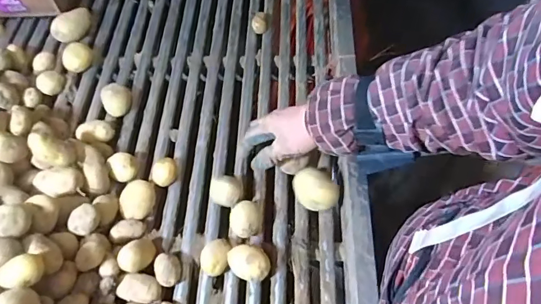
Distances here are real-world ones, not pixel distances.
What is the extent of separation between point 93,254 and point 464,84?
1.457 ft

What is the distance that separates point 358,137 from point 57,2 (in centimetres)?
59.5

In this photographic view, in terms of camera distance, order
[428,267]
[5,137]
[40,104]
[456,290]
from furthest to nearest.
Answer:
1. [40,104]
2. [5,137]
3. [428,267]
4. [456,290]

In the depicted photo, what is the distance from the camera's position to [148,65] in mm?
740

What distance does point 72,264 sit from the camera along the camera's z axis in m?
0.50

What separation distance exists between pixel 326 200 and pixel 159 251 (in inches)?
8.88

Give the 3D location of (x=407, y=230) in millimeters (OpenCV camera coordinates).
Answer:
(154, 89, 475)

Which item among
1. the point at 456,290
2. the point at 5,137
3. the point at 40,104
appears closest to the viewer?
the point at 456,290

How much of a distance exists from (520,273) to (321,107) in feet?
1.01

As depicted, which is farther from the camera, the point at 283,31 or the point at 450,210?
the point at 283,31

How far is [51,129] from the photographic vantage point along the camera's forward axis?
1.946ft

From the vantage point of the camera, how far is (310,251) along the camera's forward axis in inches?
21.77

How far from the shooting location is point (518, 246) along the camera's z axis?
8.19 inches

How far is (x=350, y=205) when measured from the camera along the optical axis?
0.54 m

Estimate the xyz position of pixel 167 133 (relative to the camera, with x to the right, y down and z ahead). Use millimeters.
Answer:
(-159, -28, 650)

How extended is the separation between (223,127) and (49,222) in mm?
277

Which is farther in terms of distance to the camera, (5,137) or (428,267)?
(5,137)

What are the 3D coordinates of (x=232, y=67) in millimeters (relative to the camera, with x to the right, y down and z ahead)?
(-66, -145, 728)

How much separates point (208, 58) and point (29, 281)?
0.45 m

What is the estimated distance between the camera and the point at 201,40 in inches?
29.90

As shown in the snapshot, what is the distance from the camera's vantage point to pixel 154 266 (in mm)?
530

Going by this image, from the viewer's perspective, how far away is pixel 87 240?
1.695 feet

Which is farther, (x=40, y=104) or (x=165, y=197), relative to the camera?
(x=40, y=104)
